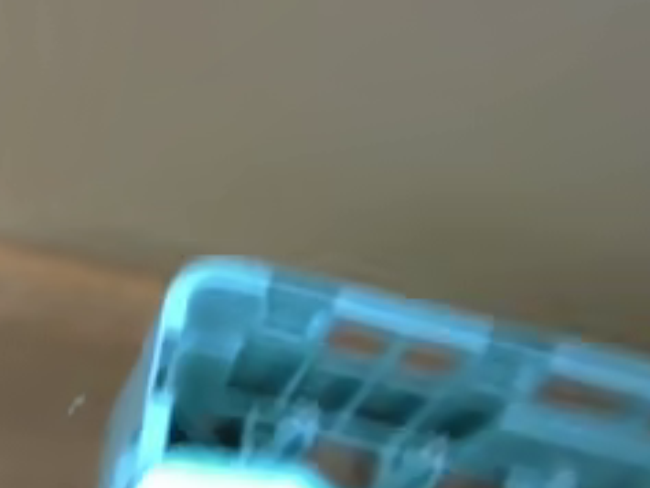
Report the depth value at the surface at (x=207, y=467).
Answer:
29.2 centimeters
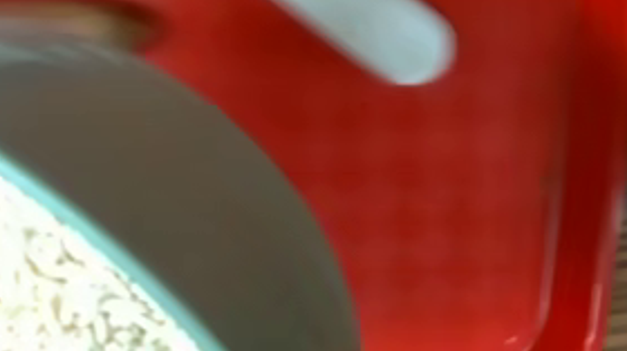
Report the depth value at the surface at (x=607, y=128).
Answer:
20.1 centimeters
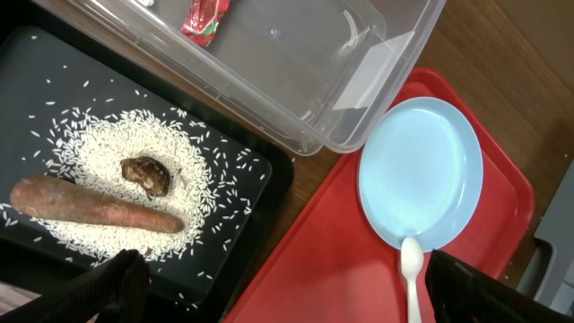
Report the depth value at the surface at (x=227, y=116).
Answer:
28.5 centimeters
